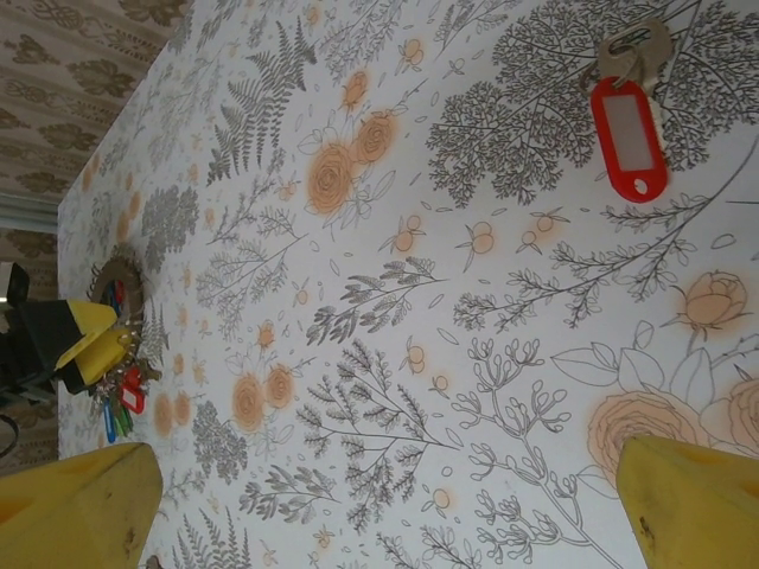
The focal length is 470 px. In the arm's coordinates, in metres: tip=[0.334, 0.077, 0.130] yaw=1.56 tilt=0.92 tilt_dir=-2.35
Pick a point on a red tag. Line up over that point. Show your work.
Red tag: pixel (633, 157)
Where the gripper would land: (594, 406)
Gap right in the image ~ 0.026 m
Gap up in the image ~ 0.089 m
Image right, in the arm's axes = (cos(yaw), sin(yaw)) = (cos(1.56), sin(1.56)) = (0.011, 1.000)
Image up, in the arm's axes = (-sin(yaw), cos(yaw)) = (-1.000, 0.011)
Move = gap right * image right + gap up * image up = 0.026 * (0.011, 1.000) + 0.089 * (-1.000, 0.011) = (-0.089, 0.027) m
Target = tip + move = (0.334, 0.077) + (-0.089, 0.027) = (0.245, 0.104) m
Distance to move = sqrt((-0.089)**2 + 0.027**2) = 0.093 m
Already lined up (within 0.02 m)? 0.093 >= 0.02, so no
